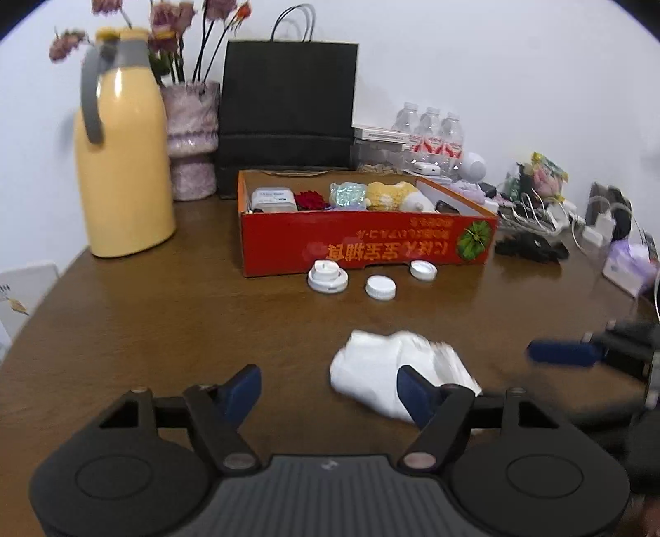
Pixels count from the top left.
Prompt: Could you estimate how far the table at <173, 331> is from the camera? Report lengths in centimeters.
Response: It's 23.5 centimeters away.

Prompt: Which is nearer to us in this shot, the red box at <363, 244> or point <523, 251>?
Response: It looks like the red box at <363, 244> is nearer.

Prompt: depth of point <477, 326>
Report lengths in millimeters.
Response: That's 272 millimeters.

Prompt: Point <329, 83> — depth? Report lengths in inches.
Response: Close to 18.5 inches.

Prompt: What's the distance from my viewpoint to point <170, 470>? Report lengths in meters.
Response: Its depth is about 0.052 meters.

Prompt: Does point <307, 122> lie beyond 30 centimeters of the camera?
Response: Yes.

